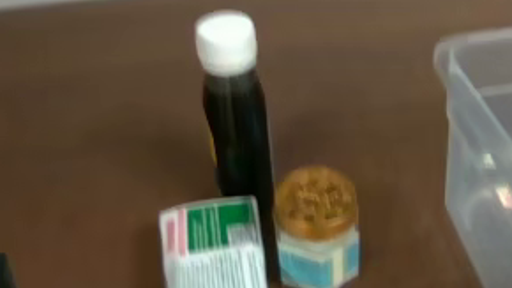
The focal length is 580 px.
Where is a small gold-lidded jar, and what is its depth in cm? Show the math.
Position in the image: (316, 193)
Endpoints: (280, 233), (356, 229)
Size in pixels = √((356 − 280)² + (233 − 229)²) = 76 px
Real size ≈ 3.5 cm
Distance from the camera = focal length × real size / size in pixels = 580 × 3.5 / 76 = 26.7 cm
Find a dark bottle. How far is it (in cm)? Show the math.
Position in the image: (225, 48)
Endpoints: (215, 150), (269, 142)
Size in pixels = √((269 − 215)² + (150 − 142)²) = 55 px
Real size ≈ 2.9 cm
Distance from the camera = focal length × real size / size in pixels = 580 × 2.9 / 55 = 30.6 cm
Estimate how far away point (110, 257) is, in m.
0.311
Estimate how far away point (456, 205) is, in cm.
31.0
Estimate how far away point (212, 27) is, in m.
0.283
